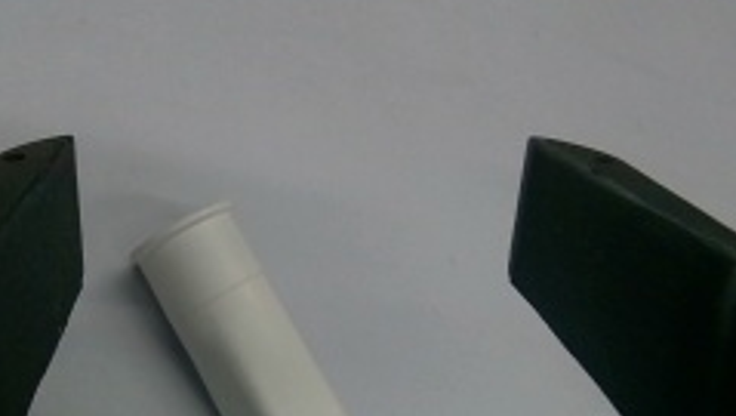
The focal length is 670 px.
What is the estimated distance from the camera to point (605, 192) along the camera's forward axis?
95mm

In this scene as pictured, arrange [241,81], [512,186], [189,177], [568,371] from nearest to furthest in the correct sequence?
[189,177] → [241,81] → [568,371] → [512,186]

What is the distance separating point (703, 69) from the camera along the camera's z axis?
398 millimetres

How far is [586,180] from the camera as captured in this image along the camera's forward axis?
98 mm

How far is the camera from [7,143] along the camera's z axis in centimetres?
15.1

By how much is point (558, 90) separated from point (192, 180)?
0.19 metres

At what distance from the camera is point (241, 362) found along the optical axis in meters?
0.14

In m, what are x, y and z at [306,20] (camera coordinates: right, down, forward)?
(-0.022, -0.066, 0.231)

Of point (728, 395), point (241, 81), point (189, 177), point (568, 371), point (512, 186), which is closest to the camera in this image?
point (728, 395)

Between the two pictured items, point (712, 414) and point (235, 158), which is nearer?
point (712, 414)

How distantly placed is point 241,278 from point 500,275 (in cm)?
11.4

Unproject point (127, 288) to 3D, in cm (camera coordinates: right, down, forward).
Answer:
(-5.8, 2.0, 15.6)

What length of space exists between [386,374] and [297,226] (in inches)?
1.89

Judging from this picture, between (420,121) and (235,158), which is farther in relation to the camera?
(420,121)

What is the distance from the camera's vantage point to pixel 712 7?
44.7 centimetres

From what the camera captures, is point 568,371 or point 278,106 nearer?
point 278,106

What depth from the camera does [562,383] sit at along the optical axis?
231mm

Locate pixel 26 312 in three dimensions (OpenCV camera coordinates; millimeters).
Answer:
(-42, 13, 78)

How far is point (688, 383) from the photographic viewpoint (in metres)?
0.09

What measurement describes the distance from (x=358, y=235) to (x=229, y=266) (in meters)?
0.07

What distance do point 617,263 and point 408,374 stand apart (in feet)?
0.37

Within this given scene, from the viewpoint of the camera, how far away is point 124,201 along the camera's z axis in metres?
0.16

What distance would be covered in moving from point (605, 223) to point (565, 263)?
0.01 meters
